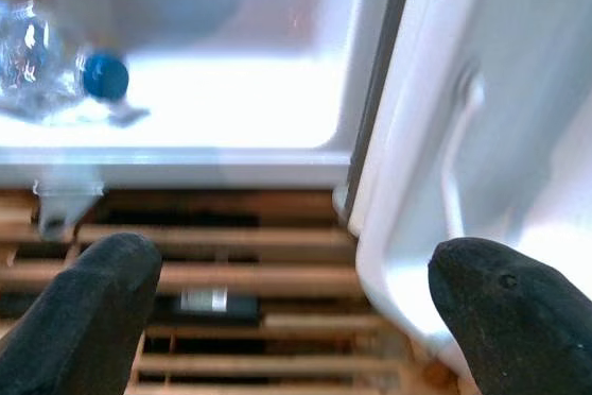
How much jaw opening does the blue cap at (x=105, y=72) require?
roughly 2.7 cm

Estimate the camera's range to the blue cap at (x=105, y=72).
That's 25.8 cm.

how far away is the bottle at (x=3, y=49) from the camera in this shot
That's 25.9 cm.

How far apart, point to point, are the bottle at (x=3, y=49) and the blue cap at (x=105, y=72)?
roughly 6.5 cm

